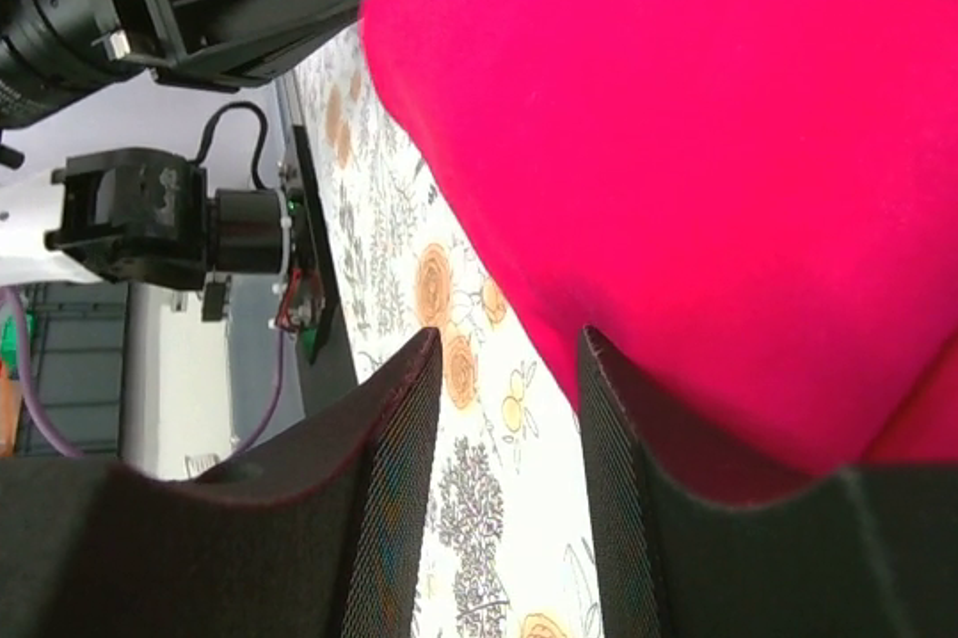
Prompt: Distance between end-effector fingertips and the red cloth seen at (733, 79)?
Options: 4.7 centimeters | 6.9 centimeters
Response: 6.9 centimeters

